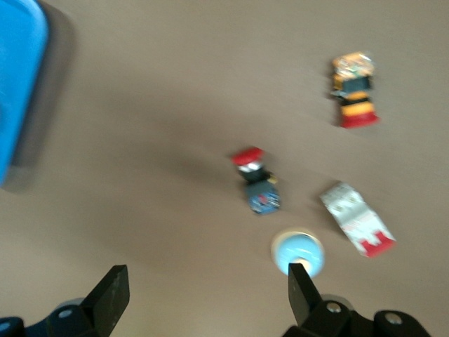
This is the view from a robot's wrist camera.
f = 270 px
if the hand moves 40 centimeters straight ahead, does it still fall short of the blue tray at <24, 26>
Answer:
nope
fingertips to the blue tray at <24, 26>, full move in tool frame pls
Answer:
left by 0.236 meters / up by 0.215 meters / forward by 0.197 meters
